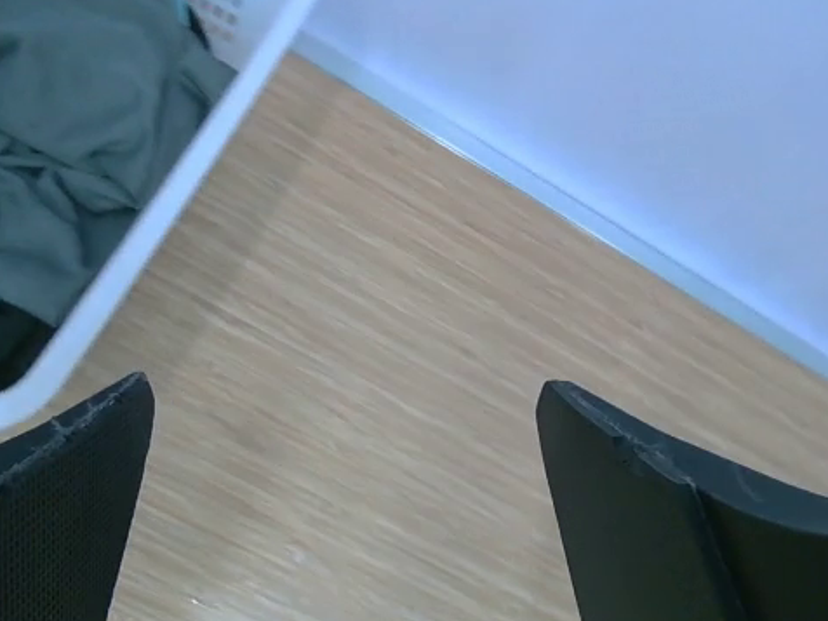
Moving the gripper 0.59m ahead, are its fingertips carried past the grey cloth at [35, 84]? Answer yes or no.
Yes.

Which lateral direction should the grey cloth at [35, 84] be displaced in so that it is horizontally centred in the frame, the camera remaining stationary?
Right.

